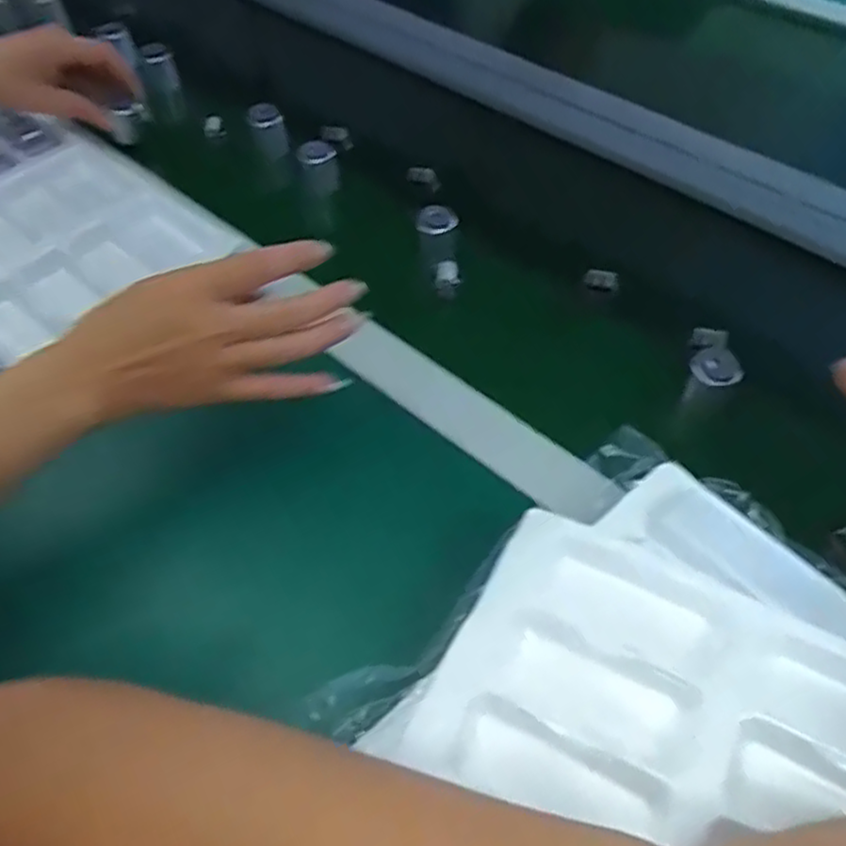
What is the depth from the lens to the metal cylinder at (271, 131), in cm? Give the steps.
Edges: (260, 102), (277, 159)
Physical span across the line of sight ≈ 5.5 cm
Span in the image = √((277 - 260)² + (159 - 102)²) = 59 px
Focal length ≈ 730 px
Distance = focal length × physical span / span in the image = 730 × 5.5 / 59 = 68.1 cm
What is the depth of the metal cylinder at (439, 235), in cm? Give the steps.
Edges: (433, 204), (433, 266)
Physical span across the line of sight ≈ 4.8 cm
Span in the image = 266 - 204 = 62 px
Distance = focal length × physical span / span in the image = 730 × 4.8 / 62 = 56.5 cm
